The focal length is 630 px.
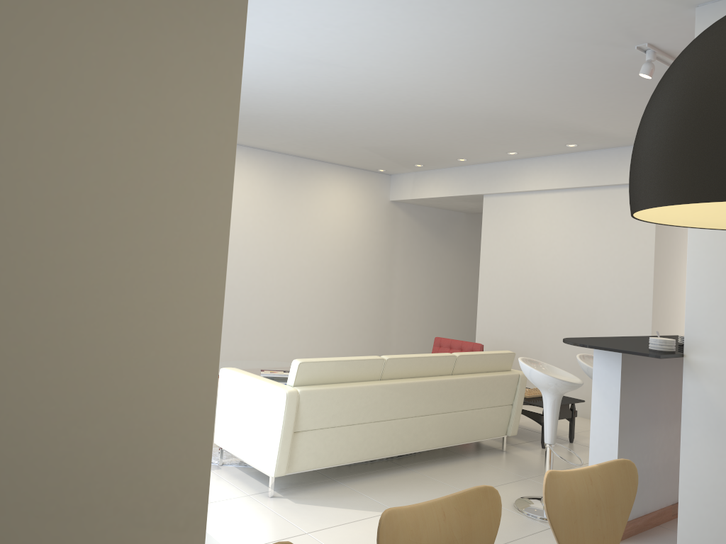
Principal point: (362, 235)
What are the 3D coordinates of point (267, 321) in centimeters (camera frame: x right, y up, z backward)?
(-136, -123, -892)

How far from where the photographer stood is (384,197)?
33.9ft

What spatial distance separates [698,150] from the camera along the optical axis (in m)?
1.12

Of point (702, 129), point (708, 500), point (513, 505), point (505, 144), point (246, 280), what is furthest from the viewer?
point (246, 280)

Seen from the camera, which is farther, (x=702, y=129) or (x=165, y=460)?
(x=165, y=460)

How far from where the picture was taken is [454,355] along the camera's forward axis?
203 inches

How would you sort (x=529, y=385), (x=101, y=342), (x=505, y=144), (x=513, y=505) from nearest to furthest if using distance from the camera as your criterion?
1. (x=101, y=342)
2. (x=513, y=505)
3. (x=505, y=144)
4. (x=529, y=385)

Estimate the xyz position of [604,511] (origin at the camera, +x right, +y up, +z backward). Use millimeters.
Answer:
(888, -1019, -2309)

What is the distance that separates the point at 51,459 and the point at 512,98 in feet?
15.8

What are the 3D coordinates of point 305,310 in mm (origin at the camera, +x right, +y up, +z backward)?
(-858, -1125, -9323)

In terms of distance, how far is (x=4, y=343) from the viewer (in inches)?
68.6

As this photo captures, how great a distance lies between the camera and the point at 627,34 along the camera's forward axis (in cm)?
406

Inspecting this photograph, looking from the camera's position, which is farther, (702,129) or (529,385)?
(529,385)

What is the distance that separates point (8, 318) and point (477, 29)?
3367 mm

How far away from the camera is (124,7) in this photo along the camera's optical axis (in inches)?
76.8

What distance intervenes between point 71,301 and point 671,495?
13.7 ft

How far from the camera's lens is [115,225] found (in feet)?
6.33

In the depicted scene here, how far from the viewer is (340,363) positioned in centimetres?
444

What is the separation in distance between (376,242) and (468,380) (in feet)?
16.9

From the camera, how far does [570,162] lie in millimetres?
7787

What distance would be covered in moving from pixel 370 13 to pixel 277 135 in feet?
13.4

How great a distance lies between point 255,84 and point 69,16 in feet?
13.0

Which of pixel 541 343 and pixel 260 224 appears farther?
pixel 260 224
